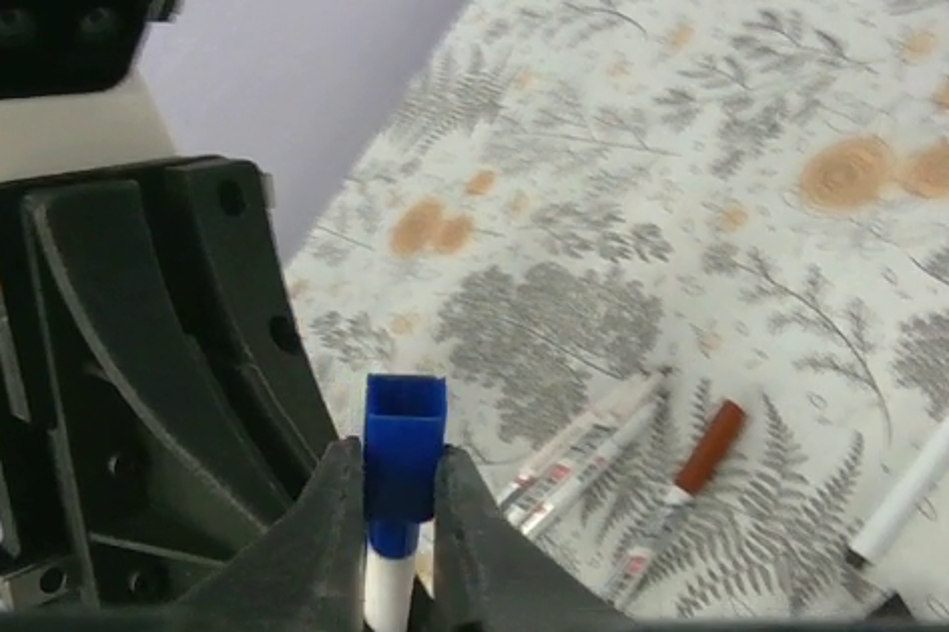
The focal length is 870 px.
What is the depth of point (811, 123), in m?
0.409
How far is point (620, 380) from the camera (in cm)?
41.8
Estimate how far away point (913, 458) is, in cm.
31.4
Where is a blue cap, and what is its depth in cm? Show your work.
Location: (402, 398)
Edges: (397, 558), (407, 376)
Size in the image = √((407 - 397)² + (558 - 376)²) = 182 px
Real size ≈ 3.2 cm
Depth = focal length × real size / size in the image = 870 × 3.2 / 182 = 15.3 cm
